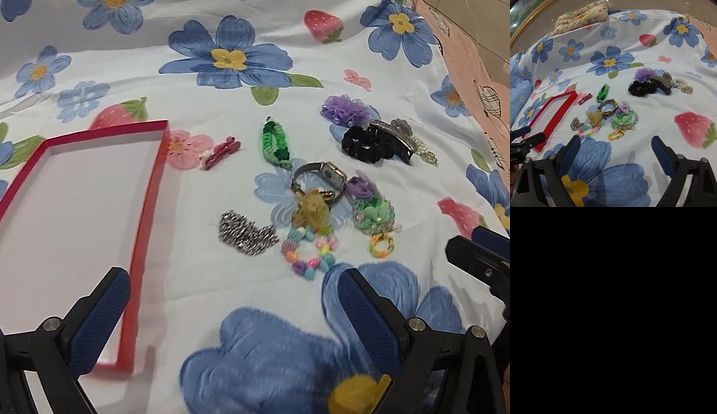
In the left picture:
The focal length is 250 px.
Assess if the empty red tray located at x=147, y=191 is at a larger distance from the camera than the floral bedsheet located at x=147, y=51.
No

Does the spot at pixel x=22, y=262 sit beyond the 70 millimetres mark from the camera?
Yes

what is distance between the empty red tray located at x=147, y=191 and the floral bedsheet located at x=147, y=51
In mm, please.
411 millimetres

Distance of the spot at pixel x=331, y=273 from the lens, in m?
0.207 metres

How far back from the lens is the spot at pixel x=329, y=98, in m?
0.403 metres

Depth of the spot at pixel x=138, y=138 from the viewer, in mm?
312 millimetres

